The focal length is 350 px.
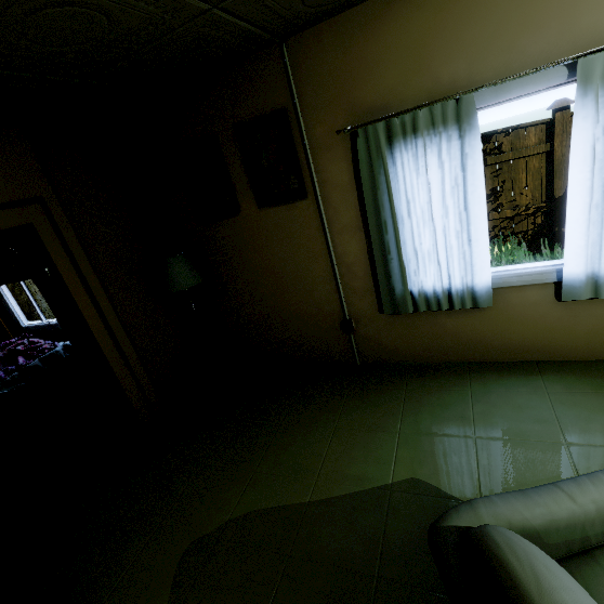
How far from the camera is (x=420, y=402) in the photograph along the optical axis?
2.81 m

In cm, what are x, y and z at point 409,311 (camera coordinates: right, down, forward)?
(94, 8, 303)

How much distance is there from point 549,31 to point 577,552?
2634 millimetres

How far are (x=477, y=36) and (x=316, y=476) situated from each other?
3018mm

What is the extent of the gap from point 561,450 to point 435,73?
2.52m

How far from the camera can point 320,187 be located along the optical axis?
2900mm

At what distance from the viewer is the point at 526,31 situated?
6.87ft

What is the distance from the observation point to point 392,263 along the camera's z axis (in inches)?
114

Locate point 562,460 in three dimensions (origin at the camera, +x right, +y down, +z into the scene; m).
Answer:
(1.54, 0.94, 2.07)

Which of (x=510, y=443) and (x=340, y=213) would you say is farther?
(x=340, y=213)

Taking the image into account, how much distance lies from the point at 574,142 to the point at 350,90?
4.85ft

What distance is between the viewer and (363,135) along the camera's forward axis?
8.48 feet

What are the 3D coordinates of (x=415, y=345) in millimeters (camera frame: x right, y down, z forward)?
(1050, 409, 3233)

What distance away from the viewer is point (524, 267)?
2670mm

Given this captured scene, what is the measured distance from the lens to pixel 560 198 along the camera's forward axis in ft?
20.7

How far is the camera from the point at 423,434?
2499 mm

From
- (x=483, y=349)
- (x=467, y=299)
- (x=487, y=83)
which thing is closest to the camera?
(x=487, y=83)

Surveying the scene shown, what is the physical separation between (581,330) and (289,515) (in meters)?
2.54

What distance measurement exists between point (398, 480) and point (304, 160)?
2.45 m

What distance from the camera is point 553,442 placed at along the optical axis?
86.3 inches

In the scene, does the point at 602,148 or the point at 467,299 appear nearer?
the point at 602,148

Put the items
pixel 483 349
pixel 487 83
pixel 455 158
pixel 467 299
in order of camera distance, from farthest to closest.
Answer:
pixel 483 349
pixel 467 299
pixel 455 158
pixel 487 83

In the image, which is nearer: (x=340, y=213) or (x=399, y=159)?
(x=399, y=159)
